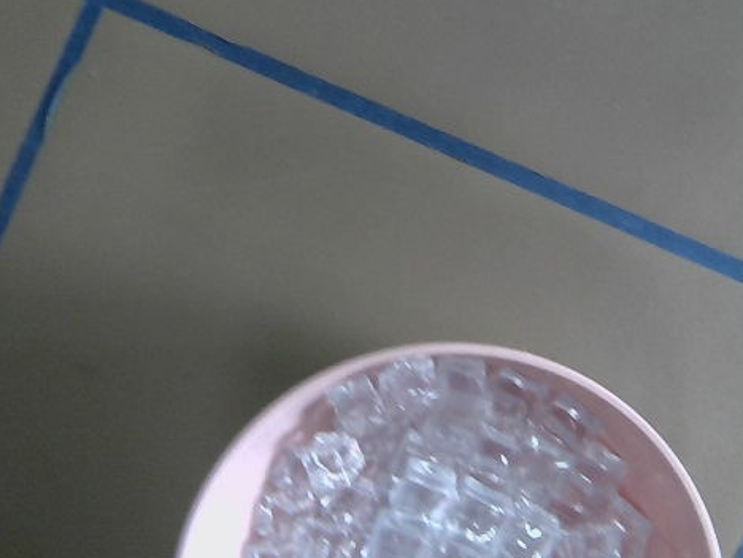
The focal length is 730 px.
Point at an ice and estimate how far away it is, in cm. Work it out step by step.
Location: (334, 458)
Edge pixels: (308, 478), (355, 441)
Size in the image = sqrt((355 - 308)^2 + (478 - 441)^2) = 60 px
True size: about 2.6 cm
Depth = focal length * true size / size in the image = 730 * 2.6 / 60 = 31.6 cm
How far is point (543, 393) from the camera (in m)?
0.319
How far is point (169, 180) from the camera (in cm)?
35.8
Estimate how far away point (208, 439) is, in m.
0.364
